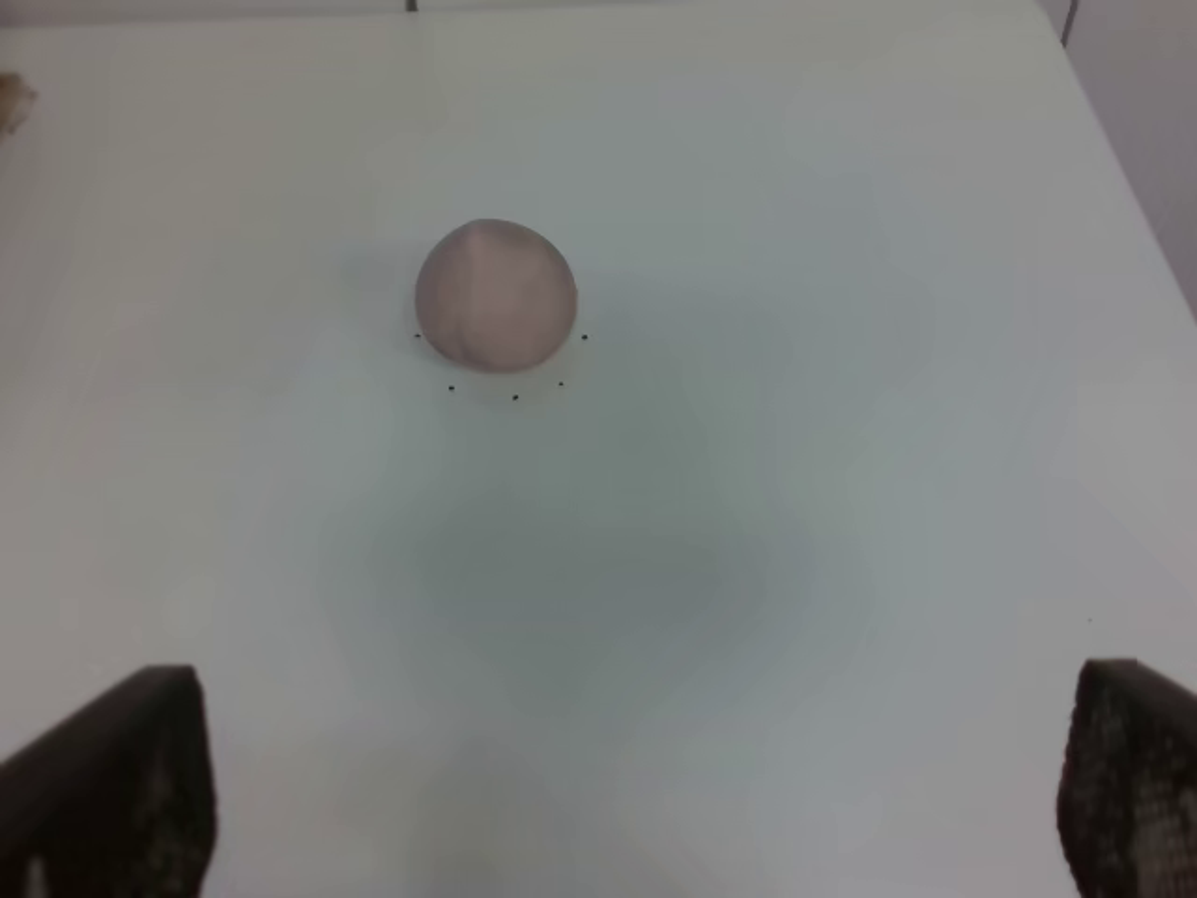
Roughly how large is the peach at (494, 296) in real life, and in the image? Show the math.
Actual size ~ 6.6 cm
Opposite edges: (416, 296), (576, 296)
Apparent size = 576 - 416 = 160 px
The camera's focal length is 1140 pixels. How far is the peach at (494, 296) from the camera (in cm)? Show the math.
Distance = focal length * actual size / apparent size = 1140 * 6.6 / 160 = 47.0 cm
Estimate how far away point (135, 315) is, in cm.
49.6
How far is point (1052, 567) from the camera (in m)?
0.411
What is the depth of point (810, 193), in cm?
55.1
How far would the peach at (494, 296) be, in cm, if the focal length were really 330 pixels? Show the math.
Distance = focal length * actual size / apparent size = 330 * 6.6 / 160 = 13.6 cm
